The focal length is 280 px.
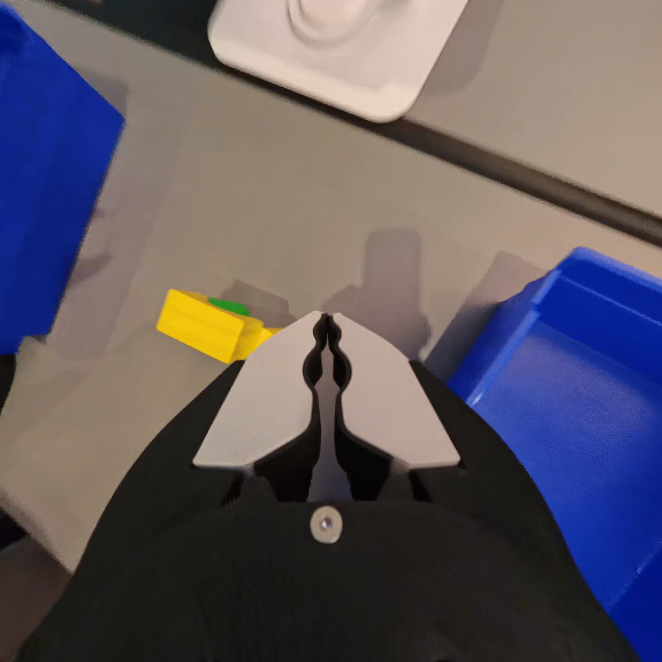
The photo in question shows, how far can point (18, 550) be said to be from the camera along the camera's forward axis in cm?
37.9

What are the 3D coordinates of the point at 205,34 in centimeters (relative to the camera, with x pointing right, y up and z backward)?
(-13.1, 30.9, -28.9)

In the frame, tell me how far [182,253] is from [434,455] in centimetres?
31.0

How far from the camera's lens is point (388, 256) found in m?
0.249

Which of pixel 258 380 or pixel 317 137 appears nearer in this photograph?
pixel 258 380

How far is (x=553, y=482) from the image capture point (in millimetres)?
219

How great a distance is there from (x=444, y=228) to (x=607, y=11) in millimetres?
199

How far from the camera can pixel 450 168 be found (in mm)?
239

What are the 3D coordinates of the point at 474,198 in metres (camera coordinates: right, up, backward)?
(0.121, 0.112, -0.235)

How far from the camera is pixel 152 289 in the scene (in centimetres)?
30.0

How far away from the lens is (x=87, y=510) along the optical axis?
0.320 m

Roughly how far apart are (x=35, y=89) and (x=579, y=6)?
447mm

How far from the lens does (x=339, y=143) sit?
0.259 m

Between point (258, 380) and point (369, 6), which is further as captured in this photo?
point (369, 6)

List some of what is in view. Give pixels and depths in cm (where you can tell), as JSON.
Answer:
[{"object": "yellow block", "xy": [204, 331], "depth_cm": 18.4}, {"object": "green block", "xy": [229, 306]}, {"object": "table", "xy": [250, 179], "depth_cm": 27.7}]

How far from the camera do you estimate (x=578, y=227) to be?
219mm

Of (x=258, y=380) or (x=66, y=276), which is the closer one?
(x=258, y=380)

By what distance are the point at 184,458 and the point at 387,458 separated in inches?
1.88
